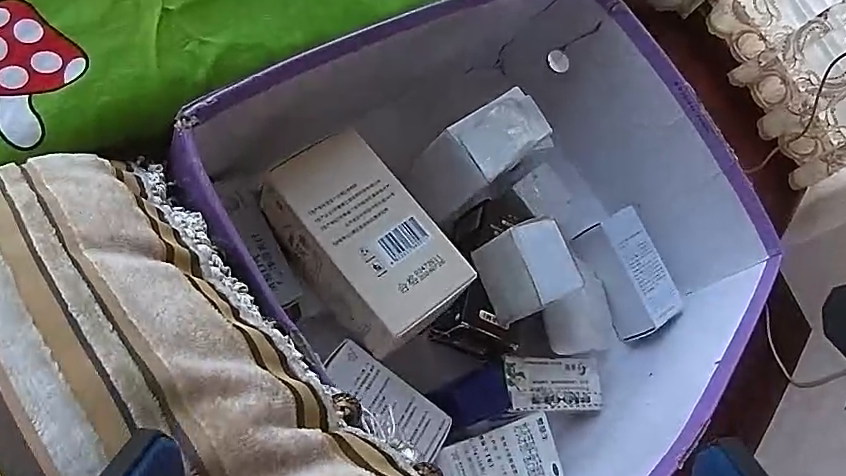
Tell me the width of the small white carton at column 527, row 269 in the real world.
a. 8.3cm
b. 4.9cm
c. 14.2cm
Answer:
b.
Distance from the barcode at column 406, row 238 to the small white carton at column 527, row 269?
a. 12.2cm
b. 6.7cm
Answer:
b.
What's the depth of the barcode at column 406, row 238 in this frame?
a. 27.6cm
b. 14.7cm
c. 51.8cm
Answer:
a.
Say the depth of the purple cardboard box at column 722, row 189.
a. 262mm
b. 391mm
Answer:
b.
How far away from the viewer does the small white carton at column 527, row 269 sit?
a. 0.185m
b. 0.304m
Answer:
b.
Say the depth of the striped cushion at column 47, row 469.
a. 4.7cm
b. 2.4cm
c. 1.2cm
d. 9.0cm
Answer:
d.
